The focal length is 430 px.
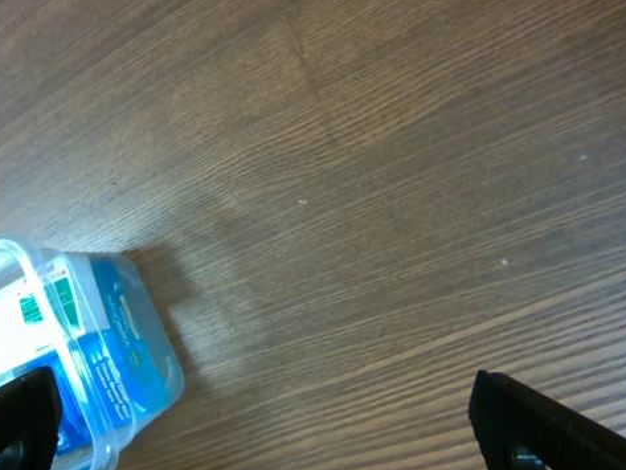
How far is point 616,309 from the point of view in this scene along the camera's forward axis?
23.8 centimetres

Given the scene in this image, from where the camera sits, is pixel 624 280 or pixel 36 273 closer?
pixel 36 273

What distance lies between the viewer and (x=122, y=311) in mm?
258

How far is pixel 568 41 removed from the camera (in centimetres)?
24.3

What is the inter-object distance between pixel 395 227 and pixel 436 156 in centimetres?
4.7

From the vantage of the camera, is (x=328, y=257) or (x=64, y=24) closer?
(x=328, y=257)

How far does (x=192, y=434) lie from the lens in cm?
28.8

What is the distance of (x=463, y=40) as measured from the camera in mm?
254

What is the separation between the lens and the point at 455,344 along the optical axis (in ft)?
0.834

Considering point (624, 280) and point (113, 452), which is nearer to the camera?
point (113, 452)

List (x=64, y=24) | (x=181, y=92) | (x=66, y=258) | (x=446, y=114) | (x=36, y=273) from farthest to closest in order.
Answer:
1. (x=64, y=24)
2. (x=181, y=92)
3. (x=446, y=114)
4. (x=66, y=258)
5. (x=36, y=273)

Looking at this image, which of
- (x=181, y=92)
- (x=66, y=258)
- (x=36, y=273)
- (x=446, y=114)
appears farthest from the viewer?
(x=181, y=92)

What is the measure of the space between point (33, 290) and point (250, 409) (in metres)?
0.152

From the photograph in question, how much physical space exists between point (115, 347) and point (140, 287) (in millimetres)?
56

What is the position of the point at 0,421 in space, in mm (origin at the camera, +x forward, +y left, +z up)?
(69, 54, -32)

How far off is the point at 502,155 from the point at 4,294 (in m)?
0.299

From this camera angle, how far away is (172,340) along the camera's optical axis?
29.1 cm

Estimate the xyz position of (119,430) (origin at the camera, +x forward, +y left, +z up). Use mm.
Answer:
(225, 105, -107)

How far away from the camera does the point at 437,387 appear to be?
0.256 meters

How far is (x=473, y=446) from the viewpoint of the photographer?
25.3cm

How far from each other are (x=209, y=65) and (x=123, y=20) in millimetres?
81

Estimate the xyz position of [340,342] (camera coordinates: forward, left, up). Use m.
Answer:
(0.268, -0.017, -0.066)

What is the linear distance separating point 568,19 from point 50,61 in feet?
1.145
